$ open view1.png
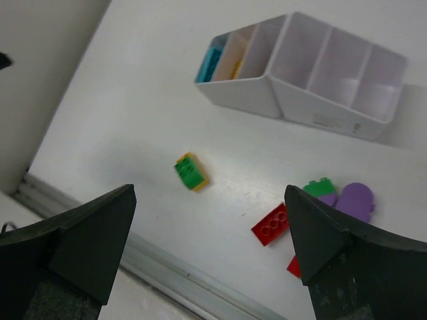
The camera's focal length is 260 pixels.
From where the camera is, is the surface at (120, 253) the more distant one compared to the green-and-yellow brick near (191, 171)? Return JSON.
{"estimate": false}
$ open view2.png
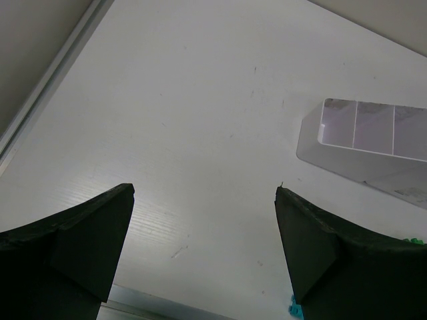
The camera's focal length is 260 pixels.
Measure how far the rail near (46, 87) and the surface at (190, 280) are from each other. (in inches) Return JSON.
{"estimate_in": 14.6}
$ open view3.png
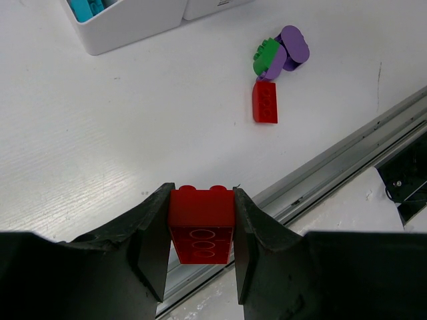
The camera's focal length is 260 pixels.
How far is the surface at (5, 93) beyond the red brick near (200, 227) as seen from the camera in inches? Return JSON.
{"estimate_in": 7.6}
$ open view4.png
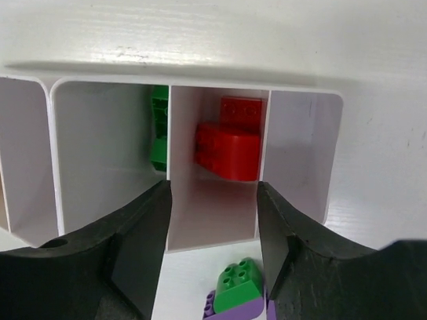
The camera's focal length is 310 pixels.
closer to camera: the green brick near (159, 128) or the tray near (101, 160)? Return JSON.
{"estimate": "tray"}
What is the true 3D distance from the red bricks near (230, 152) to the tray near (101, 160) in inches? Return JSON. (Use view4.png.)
{"estimate_in": 3.2}
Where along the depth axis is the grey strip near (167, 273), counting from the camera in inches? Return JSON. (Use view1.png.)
{"estimate_in": 17.5}
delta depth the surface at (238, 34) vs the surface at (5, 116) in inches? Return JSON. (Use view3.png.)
{"estimate_in": 4.0}
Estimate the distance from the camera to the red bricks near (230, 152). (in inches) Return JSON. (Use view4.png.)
{"estimate_in": 8.3}
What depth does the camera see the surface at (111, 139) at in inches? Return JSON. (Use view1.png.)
{"estimate_in": 22.3}
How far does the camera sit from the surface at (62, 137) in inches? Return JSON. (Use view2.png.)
{"estimate_in": 15.3}
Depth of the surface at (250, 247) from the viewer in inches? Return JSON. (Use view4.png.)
{"estimate_in": 11.8}
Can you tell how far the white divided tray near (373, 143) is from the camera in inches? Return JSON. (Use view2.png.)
{"estimate_in": 16.8}
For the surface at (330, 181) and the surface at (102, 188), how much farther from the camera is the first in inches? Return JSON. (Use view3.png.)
{"estimate_in": 4.1}
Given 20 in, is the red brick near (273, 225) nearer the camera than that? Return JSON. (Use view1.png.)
{"estimate": true}
